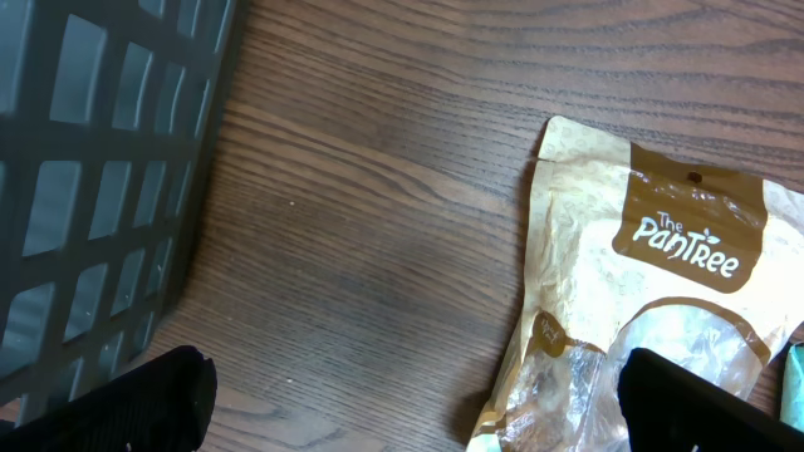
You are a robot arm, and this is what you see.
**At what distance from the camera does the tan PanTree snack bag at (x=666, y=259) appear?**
Depth: 19.5 cm.

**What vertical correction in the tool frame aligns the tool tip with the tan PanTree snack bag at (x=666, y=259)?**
It's 2.7 cm down.

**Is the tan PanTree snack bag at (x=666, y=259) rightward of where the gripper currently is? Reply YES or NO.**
YES

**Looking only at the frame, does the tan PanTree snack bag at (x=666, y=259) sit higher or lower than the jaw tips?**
The tan PanTree snack bag at (x=666, y=259) is higher in the frame.

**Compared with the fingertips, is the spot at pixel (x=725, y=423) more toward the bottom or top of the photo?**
The spot at pixel (x=725, y=423) is closer to the bottom edge than the fingertips.

